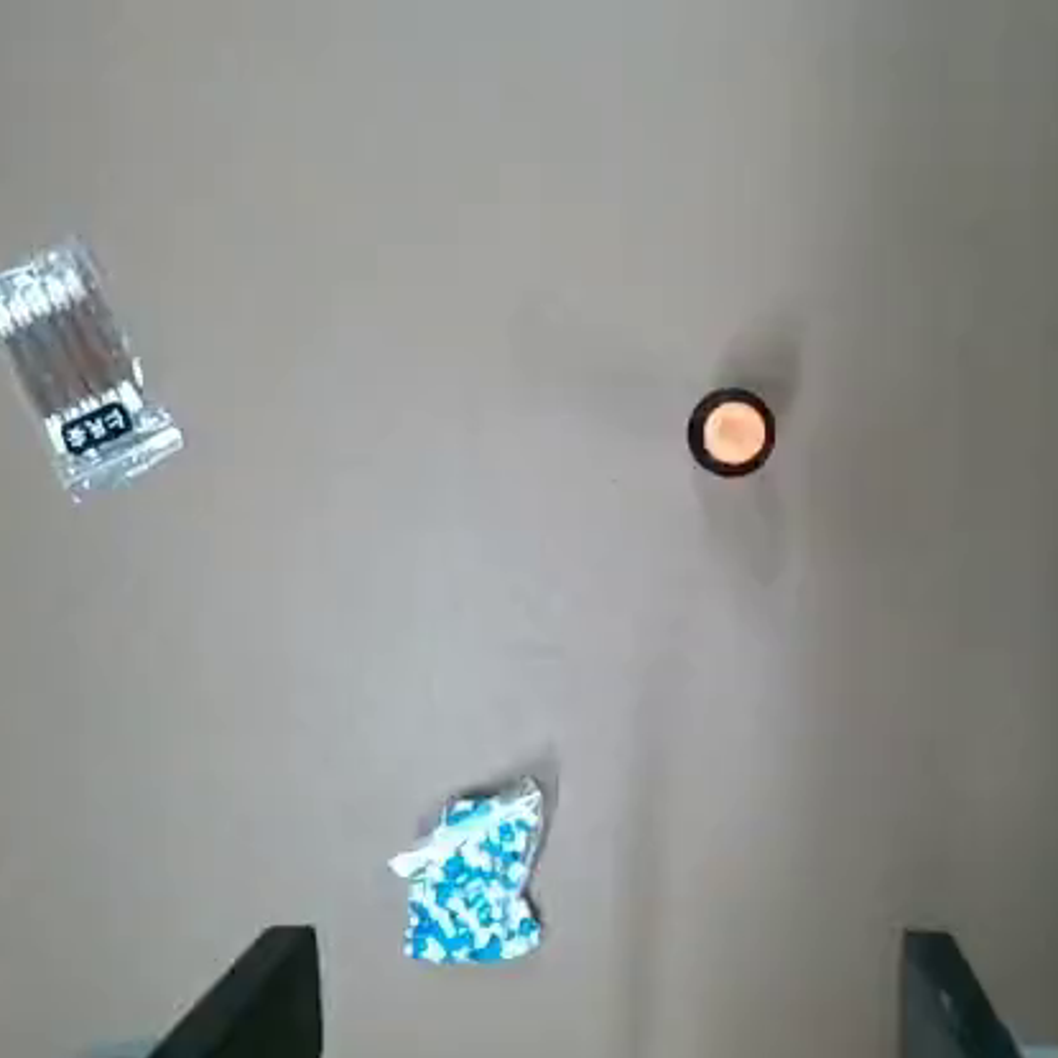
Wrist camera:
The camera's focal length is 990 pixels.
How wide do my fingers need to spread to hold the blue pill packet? 0.090 m
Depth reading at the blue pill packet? 0.599 m
